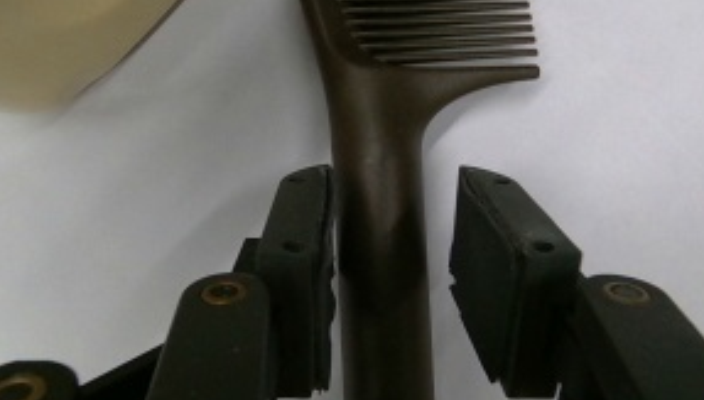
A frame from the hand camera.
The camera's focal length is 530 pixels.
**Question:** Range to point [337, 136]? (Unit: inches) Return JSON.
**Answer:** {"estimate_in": 3.9}

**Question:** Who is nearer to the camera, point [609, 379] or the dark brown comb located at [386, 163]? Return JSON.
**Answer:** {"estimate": "point [609, 379]"}

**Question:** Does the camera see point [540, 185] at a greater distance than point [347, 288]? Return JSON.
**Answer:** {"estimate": true}

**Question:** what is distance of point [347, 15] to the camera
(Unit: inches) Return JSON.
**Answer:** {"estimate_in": 3.9}

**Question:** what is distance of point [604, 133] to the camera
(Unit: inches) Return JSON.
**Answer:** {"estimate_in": 4.6}

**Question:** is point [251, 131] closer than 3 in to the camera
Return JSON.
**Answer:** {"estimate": false}

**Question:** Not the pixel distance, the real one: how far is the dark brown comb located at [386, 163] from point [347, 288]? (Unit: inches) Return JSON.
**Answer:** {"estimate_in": 0.9}

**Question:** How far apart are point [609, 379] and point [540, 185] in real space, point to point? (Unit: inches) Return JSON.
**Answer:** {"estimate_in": 2.5}

